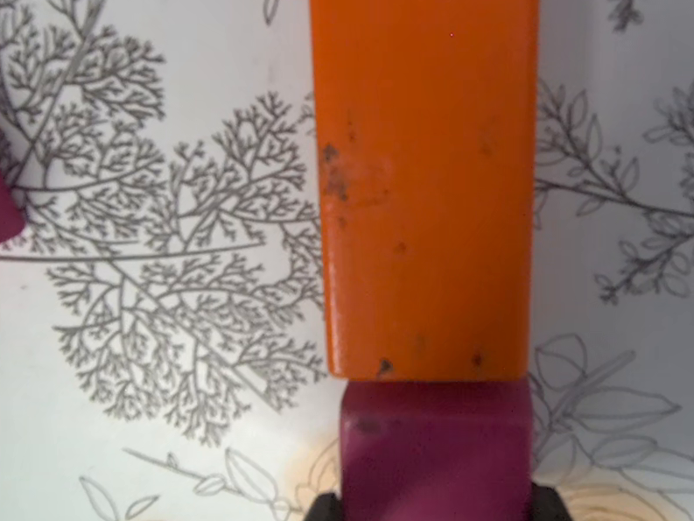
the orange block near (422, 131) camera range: 7cm.
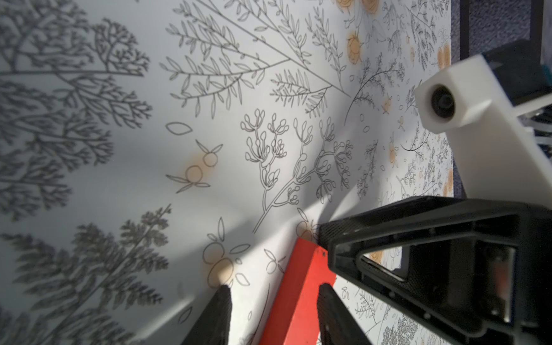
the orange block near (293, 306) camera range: 11cm.
